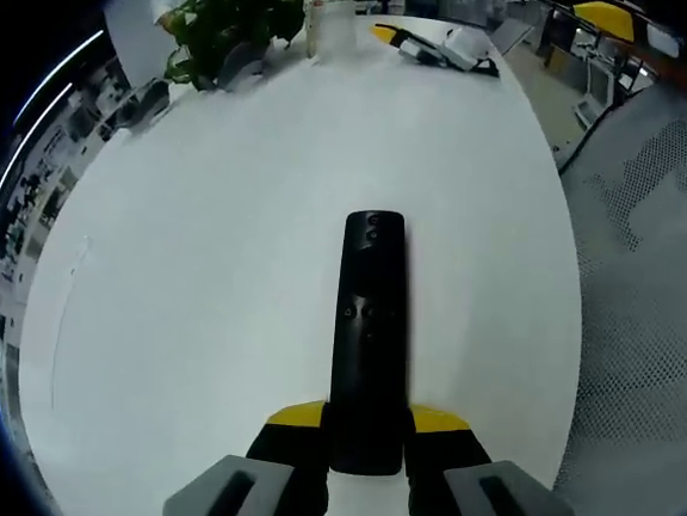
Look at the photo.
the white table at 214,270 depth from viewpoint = 0.169 m
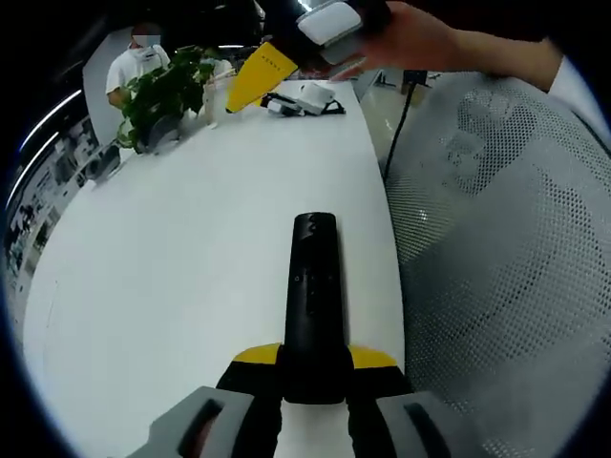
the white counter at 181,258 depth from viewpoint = 0.167 m
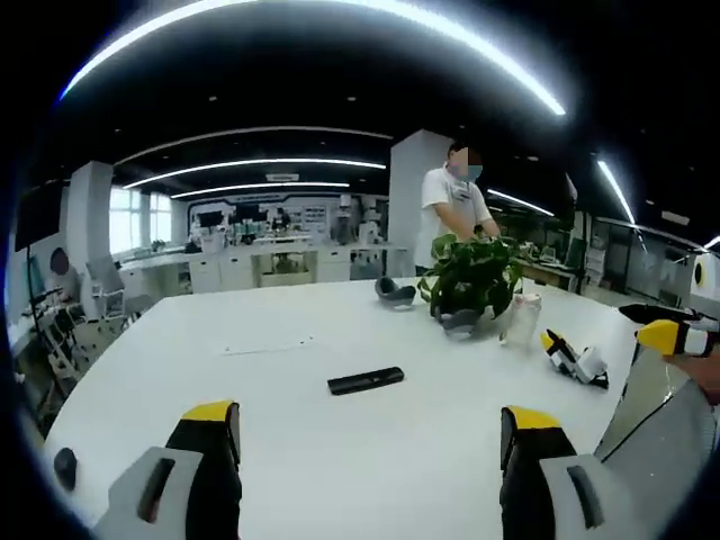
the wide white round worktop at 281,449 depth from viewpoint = 0.266 m
